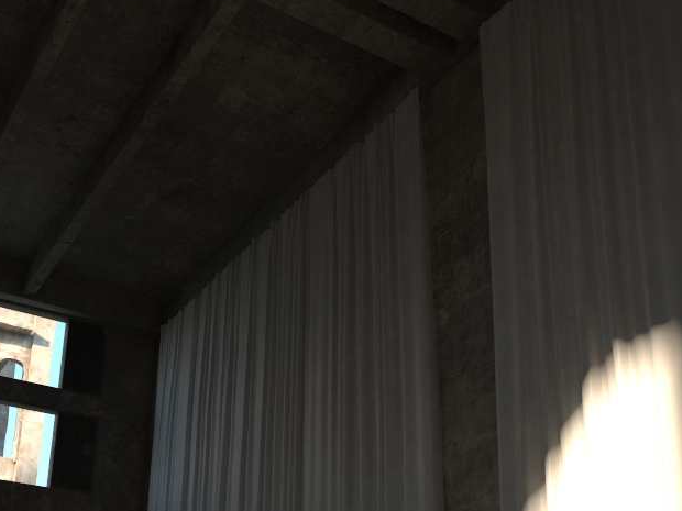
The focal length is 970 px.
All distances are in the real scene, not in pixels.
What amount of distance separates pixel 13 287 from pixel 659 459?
12.4 m

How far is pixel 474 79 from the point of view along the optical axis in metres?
11.0

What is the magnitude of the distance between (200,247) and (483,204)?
281 inches

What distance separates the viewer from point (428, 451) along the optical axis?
947 cm

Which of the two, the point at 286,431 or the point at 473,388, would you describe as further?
the point at 286,431

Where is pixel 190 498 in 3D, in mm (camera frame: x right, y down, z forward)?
(-2282, 3654, 14261)

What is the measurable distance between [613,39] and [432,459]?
415 centimetres

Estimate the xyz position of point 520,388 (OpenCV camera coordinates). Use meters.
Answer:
(1.60, 1.17, 8.54)

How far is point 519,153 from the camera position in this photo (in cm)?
967

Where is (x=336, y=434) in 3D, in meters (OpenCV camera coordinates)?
(-0.05, 2.07, 11.11)

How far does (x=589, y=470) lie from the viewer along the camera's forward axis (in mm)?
7501

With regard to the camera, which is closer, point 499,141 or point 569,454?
point 569,454

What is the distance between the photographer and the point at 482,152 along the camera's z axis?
34.5ft

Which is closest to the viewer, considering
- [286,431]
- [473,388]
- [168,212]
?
[473,388]

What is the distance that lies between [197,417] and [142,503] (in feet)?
9.02

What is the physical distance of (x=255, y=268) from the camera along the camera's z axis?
1440cm

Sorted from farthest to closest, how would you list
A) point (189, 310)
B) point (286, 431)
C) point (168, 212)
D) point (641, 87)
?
point (189, 310) → point (168, 212) → point (286, 431) → point (641, 87)

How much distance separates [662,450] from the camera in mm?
7028

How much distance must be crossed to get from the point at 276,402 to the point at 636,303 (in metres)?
5.98

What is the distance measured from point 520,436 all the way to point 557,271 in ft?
4.88

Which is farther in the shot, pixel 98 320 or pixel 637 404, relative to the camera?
pixel 98 320

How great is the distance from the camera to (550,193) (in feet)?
29.7

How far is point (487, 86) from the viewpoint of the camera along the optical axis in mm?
10459
